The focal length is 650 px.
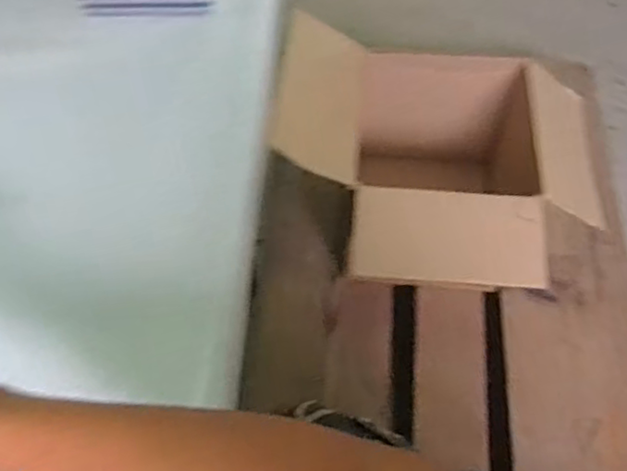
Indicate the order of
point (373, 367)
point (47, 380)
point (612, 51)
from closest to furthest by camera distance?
point (47, 380)
point (373, 367)
point (612, 51)

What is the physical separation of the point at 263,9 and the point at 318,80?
0.304 meters

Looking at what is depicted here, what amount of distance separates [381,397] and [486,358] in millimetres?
198

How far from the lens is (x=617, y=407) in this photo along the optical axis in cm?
105.7

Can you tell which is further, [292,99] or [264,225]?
[264,225]

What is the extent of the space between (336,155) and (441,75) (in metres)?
0.358

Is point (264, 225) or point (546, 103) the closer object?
point (546, 103)

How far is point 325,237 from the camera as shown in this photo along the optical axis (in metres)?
1.263

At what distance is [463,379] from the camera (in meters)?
1.088

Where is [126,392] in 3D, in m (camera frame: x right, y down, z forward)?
(-0.132, 0.111, 0.453)

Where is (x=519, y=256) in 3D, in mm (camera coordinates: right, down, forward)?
(291, 30, 924)

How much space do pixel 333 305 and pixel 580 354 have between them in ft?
1.408

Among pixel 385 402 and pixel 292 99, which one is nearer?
pixel 292 99

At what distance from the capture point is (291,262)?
1.229 m

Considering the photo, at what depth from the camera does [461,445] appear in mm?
1025

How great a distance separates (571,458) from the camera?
997 millimetres

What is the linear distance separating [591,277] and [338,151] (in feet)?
1.835

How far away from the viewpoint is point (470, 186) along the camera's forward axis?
4.180 feet

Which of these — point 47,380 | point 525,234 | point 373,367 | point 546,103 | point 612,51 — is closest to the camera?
point 47,380

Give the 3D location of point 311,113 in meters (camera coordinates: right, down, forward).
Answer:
(-0.003, -0.178, 0.950)

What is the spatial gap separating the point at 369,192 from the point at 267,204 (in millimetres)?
382

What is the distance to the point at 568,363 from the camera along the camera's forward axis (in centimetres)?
109.3

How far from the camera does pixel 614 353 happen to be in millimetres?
1110
